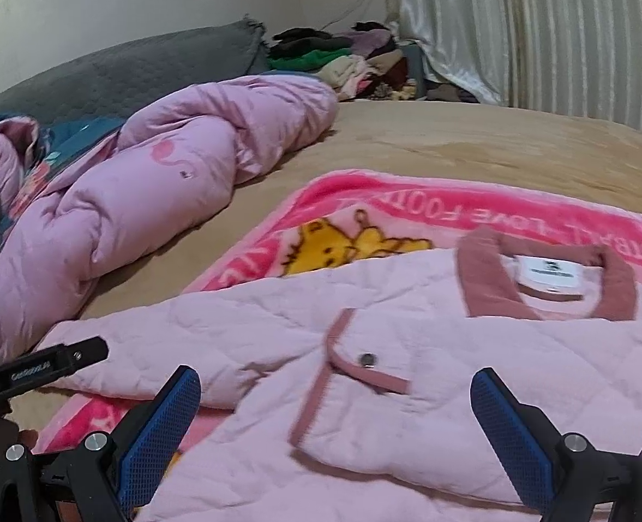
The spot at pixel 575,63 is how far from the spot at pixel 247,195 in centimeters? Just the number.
241.2
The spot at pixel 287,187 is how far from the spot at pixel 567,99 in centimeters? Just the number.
228.4
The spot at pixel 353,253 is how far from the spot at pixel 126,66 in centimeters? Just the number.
128.6
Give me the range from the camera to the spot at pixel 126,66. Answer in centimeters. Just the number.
103.3
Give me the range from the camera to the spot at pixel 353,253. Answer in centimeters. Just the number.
48.1
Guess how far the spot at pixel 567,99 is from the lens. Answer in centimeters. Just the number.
171.0
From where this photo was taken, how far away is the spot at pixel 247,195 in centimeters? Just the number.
78.4
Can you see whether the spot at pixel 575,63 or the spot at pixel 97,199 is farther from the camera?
spot at pixel 575,63
